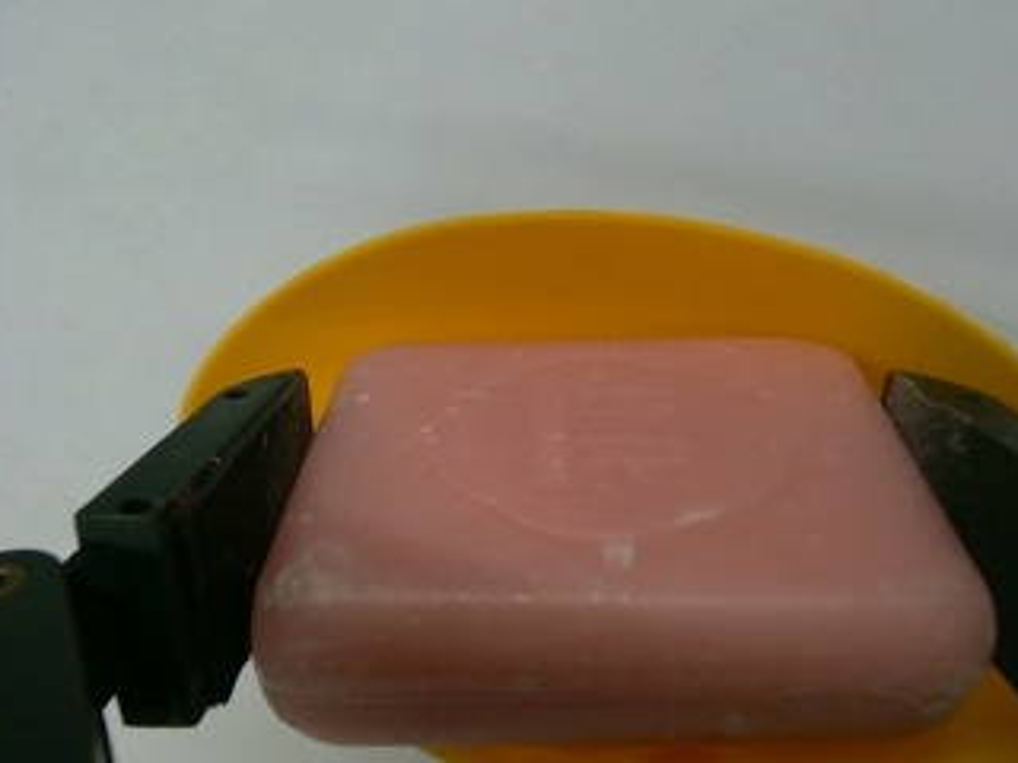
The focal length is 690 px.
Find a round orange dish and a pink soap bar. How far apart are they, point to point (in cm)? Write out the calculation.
Round orange dish: at (625, 265), depth: about 10.6 cm
Pink soap bar: at (625, 526), depth: about 7.0 cm
Gap in the image plane: about 3.3 cm
Depth gap = 10.6 - 7.0 = 3.6 cm
Straight-line distance = sqrt(gap in the image plane^2 + depth gap^2) = sqrt(3.3^2 + 3.6^2) = 4.9 cm
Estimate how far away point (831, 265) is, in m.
0.09
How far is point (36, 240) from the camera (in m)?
0.20
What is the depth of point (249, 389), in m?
0.09
